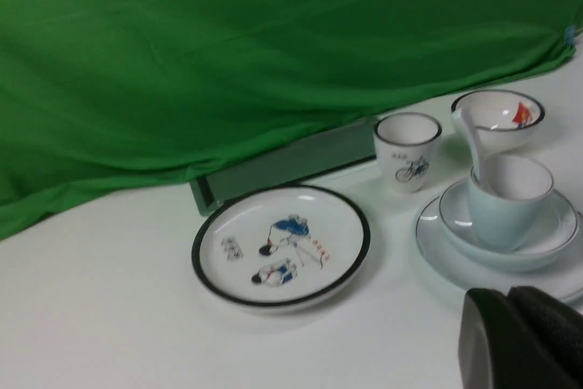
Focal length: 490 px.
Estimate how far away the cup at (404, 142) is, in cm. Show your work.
Real span ≈ 9.4 cm
Edges: (393, 188), (412, 112)
Span in the image = sqrt((412 - 393)^2 + (188 - 112)^2) = 78 px
Distance from the camera = focal length * real span / span in the image = 490 * 9.4 / 78 = 59.1 cm
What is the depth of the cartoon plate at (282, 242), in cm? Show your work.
Real span ≈ 18.4 cm
Edges: (193, 268), (369, 230)
Span in the image = sqrt((369 - 193)^2 + (268 - 230)^2) = 180 px
Distance from the camera = focal length * real span / span in the image = 490 * 18.4 / 180 = 50.1 cm
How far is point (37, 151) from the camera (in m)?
0.606
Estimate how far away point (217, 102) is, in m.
0.660
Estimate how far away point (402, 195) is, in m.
0.594
